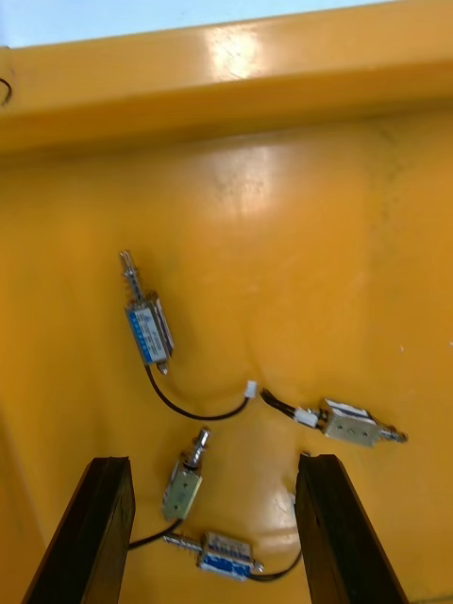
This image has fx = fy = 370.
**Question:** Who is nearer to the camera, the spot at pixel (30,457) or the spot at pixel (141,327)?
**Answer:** The spot at pixel (141,327).

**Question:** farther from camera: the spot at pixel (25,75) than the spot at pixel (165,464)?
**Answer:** No.

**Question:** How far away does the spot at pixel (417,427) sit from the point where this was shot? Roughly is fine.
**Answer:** 21 cm.

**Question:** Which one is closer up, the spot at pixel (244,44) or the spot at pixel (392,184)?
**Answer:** The spot at pixel (244,44).

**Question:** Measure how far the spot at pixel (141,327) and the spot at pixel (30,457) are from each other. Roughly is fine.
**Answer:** 10 cm.

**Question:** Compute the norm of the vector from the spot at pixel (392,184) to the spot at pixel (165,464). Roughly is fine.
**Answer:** 19 cm.

